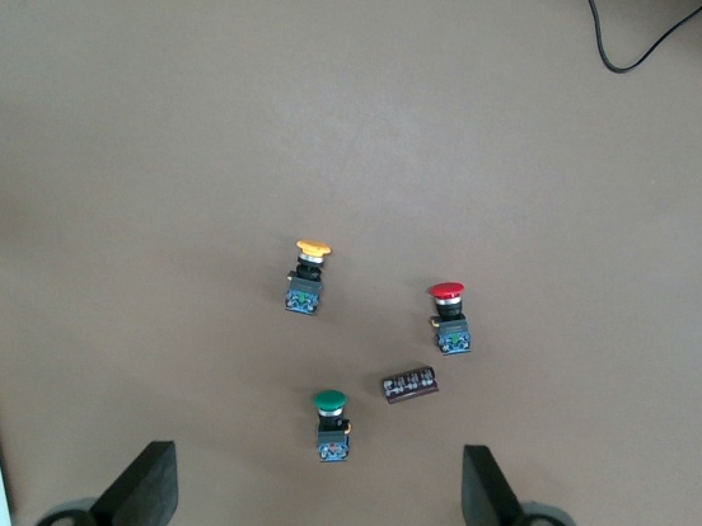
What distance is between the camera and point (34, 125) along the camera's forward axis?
1.885 feet

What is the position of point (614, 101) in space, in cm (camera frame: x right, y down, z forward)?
(29.5, -18.1, 54.9)

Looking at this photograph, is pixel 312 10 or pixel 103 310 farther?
pixel 103 310

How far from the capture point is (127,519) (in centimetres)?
11.6

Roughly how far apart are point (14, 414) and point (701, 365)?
85.0 centimetres

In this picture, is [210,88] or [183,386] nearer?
[210,88]

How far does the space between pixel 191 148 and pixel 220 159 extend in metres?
0.036

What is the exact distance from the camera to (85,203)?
0.582 meters

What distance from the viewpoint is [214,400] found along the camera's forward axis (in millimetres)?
603

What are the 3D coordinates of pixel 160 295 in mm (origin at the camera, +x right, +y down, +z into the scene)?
(-228, 39, 591)

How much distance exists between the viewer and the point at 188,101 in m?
0.566

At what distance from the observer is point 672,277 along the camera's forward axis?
22.34 inches

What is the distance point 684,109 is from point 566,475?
0.452 m

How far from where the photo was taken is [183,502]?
0.619 m

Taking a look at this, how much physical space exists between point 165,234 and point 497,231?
38.8 centimetres

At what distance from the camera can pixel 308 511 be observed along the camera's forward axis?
61.4 centimetres

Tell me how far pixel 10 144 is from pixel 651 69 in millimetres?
735

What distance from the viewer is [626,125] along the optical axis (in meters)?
0.551

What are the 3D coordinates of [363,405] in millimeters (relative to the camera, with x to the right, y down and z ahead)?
(15, 175, 597)

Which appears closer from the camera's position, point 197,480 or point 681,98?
point 681,98

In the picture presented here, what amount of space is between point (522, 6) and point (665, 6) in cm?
15.6
